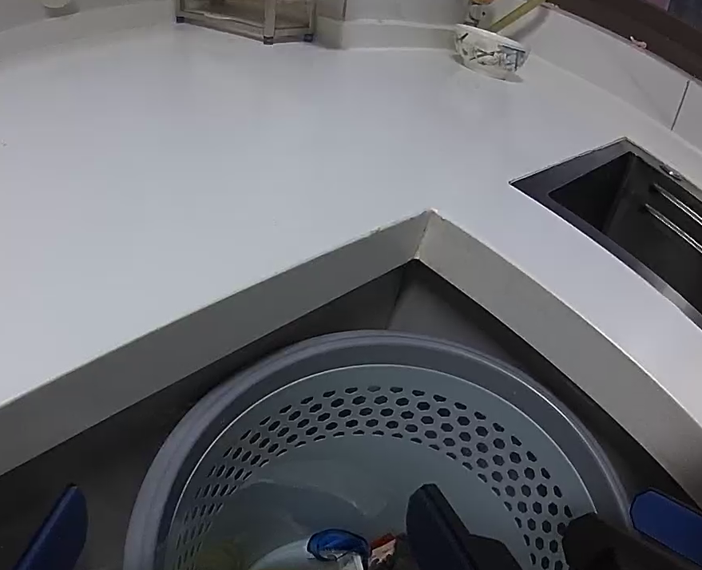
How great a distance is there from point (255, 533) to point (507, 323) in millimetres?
255

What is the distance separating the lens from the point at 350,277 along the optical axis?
257 mm

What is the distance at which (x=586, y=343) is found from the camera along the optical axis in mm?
239

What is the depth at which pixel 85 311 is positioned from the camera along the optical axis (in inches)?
6.65

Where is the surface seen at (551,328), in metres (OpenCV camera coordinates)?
(0.111, 0.020, 0.253)

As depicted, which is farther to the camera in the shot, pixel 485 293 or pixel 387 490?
pixel 387 490

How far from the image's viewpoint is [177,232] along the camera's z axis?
0.218 meters

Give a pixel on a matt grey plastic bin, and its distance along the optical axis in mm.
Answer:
(408,440), 333 mm

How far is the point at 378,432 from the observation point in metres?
0.331

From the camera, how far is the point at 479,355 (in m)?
0.286

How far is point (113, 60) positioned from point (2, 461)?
46.9 centimetres

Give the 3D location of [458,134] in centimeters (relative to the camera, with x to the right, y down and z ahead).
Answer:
(9.6, -13.1, 40.6)

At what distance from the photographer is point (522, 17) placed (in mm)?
715

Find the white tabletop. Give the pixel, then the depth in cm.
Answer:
[89, 208], 22.4 cm

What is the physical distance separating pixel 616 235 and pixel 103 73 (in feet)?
2.197

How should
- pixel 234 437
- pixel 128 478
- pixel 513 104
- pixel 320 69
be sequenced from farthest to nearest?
1. pixel 513 104
2. pixel 320 69
3. pixel 234 437
4. pixel 128 478

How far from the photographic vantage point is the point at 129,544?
0.166 metres

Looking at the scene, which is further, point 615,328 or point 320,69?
point 320,69

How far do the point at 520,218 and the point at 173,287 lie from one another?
0.220 meters
